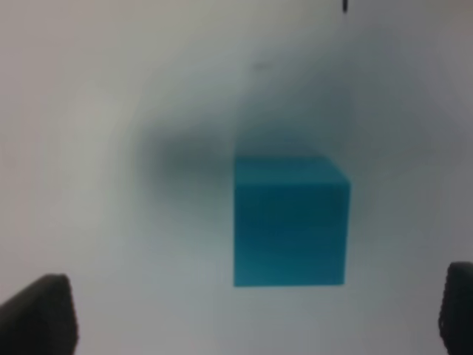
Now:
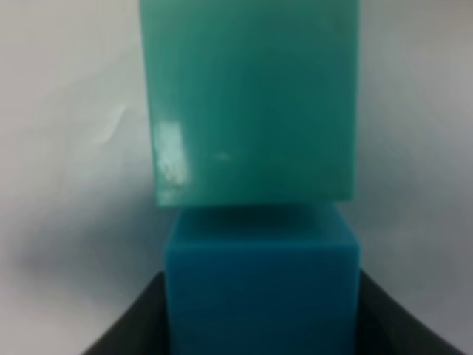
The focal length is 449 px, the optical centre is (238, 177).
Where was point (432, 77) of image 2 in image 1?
out of view
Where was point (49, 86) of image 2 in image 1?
out of view
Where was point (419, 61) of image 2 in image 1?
out of view
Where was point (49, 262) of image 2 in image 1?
out of view
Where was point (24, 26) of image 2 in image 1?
out of view
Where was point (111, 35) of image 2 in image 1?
out of view
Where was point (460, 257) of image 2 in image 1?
out of view
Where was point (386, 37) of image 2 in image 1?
out of view
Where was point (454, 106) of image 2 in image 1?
out of view
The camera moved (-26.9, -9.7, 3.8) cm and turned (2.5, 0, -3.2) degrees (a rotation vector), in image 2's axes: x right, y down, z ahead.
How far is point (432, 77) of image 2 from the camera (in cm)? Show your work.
Match in image 1: out of view, so can't triangulate
Estimated depth ~ 13.3 cm
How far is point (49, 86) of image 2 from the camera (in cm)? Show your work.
Match in image 1: out of view, so can't triangulate
Estimated depth ~ 13.0 cm
